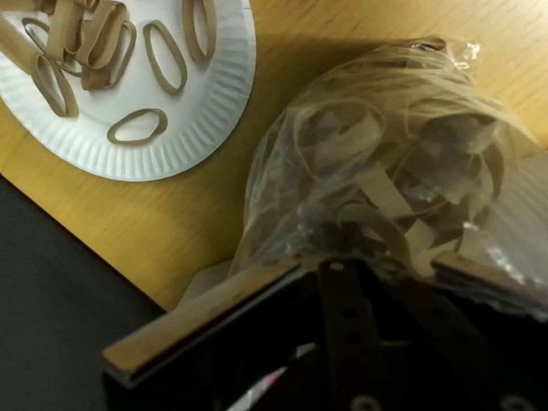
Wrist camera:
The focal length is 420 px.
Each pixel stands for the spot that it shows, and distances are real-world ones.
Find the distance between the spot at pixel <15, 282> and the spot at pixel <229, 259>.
Approx. 0.208 meters
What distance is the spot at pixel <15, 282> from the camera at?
Approx. 0.402 meters
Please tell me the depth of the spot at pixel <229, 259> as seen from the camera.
Approx. 0.408 meters
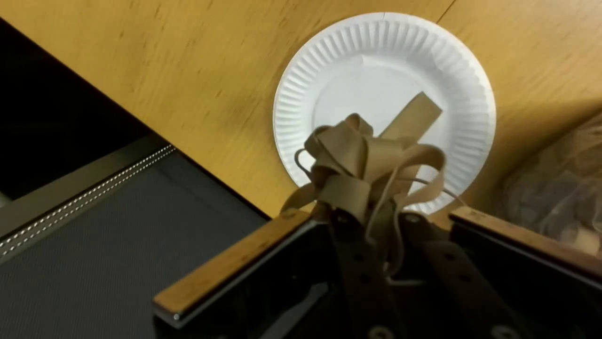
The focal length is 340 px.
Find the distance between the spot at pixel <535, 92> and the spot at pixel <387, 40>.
Approx. 0.145 meters
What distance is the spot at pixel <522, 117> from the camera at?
Approx. 0.332 meters
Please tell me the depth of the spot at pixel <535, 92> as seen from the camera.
Approx. 0.320 meters
